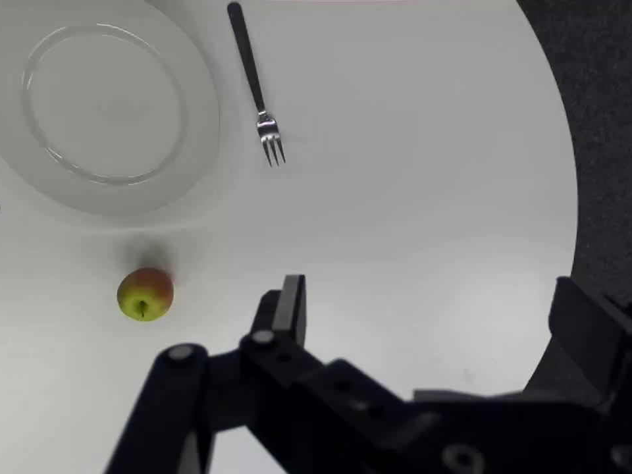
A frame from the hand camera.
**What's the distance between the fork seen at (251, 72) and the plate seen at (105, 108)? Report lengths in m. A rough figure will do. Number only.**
0.17

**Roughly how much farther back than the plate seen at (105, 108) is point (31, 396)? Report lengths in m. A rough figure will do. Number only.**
0.15

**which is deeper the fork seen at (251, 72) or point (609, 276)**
point (609, 276)

